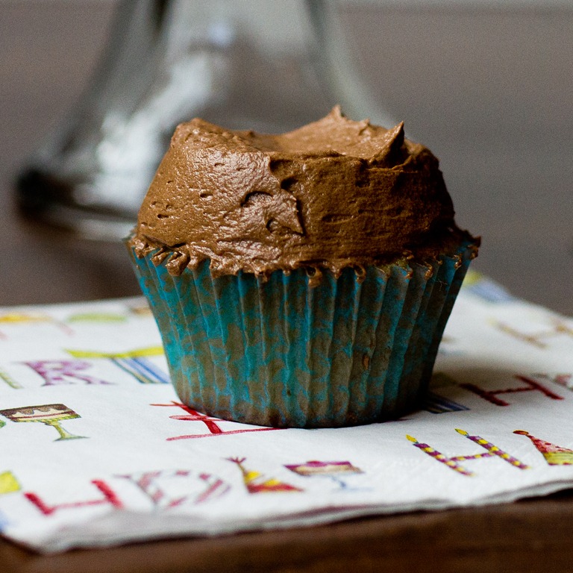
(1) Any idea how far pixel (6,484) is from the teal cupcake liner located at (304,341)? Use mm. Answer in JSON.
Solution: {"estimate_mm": 70}
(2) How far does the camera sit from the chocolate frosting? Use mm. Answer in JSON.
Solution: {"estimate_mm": 317}
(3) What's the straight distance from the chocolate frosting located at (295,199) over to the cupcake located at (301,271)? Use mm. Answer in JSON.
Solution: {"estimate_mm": 14}
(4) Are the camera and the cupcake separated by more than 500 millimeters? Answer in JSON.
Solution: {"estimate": false}
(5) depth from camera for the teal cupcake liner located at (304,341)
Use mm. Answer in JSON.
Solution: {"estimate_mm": 326}
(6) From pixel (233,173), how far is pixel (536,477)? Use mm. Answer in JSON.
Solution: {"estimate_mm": 84}
